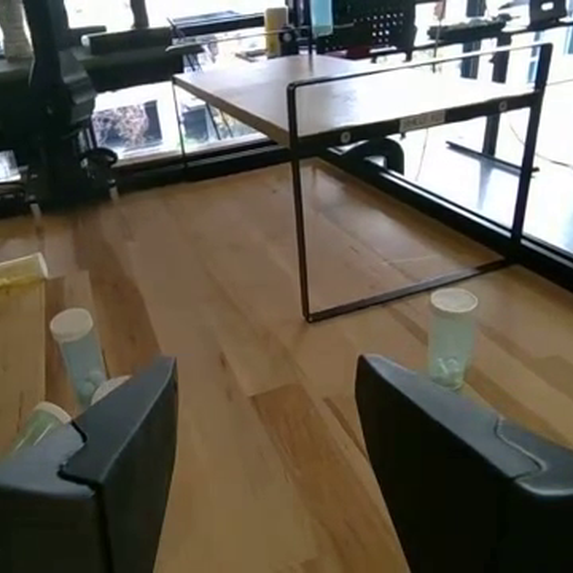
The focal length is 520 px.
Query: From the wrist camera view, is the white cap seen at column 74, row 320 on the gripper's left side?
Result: Yes.
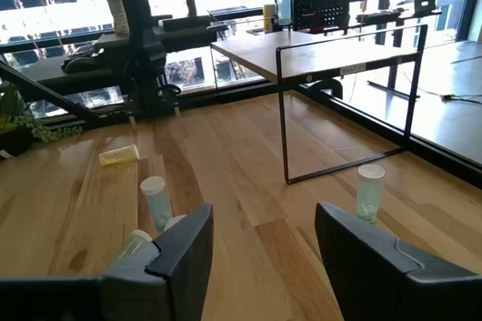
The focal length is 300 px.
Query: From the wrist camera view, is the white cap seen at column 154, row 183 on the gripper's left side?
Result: Yes.
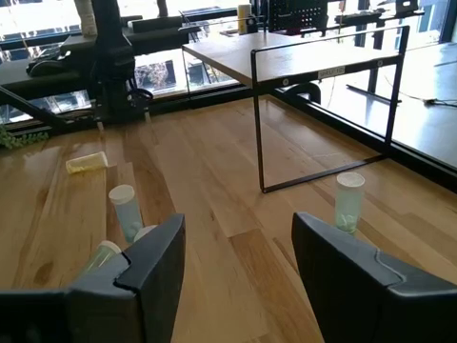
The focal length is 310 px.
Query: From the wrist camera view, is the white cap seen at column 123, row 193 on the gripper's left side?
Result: Yes.
